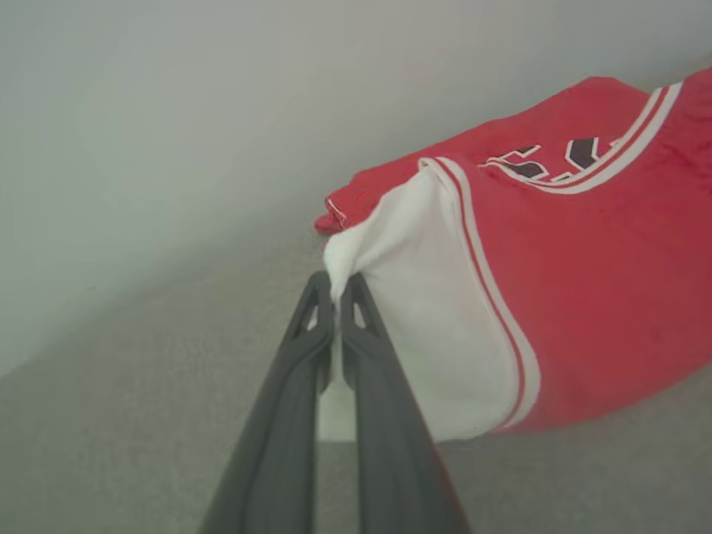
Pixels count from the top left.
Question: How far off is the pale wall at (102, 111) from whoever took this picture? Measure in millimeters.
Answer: The z-distance from the camera to the pale wall at (102, 111) is 332 mm.

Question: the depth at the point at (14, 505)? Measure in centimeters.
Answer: The depth of the point at (14, 505) is 21 cm.

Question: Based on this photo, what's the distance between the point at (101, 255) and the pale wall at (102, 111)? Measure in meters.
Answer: The direct distance between the point at (101, 255) and the pale wall at (102, 111) works out to 0.18 m.

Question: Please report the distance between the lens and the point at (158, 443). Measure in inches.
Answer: From the lens, the point at (158, 443) is about 9 in away.

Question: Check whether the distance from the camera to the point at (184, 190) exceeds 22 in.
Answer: No.

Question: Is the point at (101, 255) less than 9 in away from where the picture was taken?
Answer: No.

